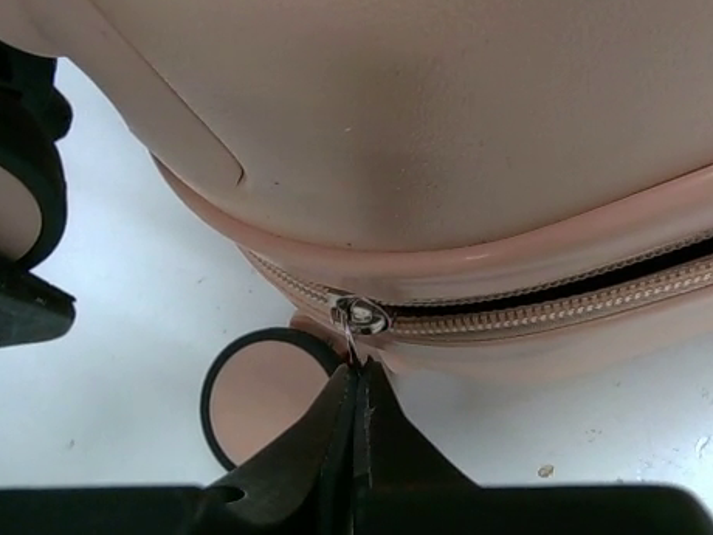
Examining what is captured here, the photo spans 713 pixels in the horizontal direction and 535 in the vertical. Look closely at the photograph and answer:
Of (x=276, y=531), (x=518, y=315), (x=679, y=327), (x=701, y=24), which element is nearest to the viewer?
(x=276, y=531)

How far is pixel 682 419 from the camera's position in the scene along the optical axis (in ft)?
0.653

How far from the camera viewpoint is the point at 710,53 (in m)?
0.071

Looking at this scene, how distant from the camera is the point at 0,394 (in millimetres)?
320

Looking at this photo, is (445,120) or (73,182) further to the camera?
(73,182)

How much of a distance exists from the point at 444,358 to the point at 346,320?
0.087 feet

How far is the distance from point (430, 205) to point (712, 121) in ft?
0.129

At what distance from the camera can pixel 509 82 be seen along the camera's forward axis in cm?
7.3

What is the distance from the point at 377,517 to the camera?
0.106 ft

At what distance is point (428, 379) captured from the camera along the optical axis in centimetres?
23.8

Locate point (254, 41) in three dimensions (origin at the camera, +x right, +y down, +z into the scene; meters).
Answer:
(-0.011, -0.025, 0.069)

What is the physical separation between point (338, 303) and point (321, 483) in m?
0.048

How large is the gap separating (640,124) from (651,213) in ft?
0.054

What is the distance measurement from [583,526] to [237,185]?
0.245ft

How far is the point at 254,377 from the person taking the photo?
20.3 centimetres

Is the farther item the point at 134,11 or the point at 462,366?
the point at 462,366

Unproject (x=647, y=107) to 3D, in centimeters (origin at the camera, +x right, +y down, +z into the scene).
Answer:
(3.7, -2.0, 7.7)

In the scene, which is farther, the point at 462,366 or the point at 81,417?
the point at 81,417

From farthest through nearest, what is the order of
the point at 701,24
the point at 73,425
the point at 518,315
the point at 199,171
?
the point at 73,425
the point at 518,315
the point at 199,171
the point at 701,24

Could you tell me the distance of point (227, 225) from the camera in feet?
0.357

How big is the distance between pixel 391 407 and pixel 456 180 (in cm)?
4.6

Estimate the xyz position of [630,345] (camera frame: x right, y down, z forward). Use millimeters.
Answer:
(66, 19, 143)

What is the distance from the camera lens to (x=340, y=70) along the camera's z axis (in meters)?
0.071
